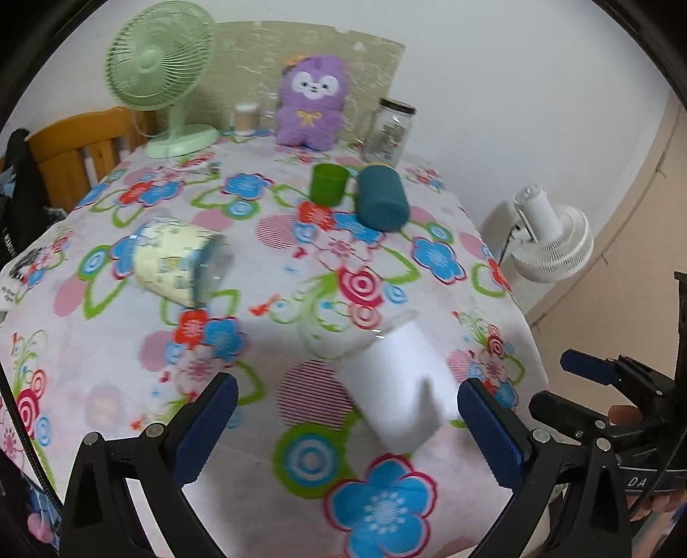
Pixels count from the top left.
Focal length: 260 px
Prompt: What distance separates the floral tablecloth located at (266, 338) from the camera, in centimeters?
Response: It's 20.5 cm away.

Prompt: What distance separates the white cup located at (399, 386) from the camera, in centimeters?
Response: It's 14.9 cm away.

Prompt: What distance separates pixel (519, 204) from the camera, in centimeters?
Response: It's 54.9 cm away.

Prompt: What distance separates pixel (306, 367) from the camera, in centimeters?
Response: It's 19.8 cm away.

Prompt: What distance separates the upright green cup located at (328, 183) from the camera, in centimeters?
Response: It's 31.3 cm away.

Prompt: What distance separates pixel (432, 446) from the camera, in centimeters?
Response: It's 17.7 cm away.

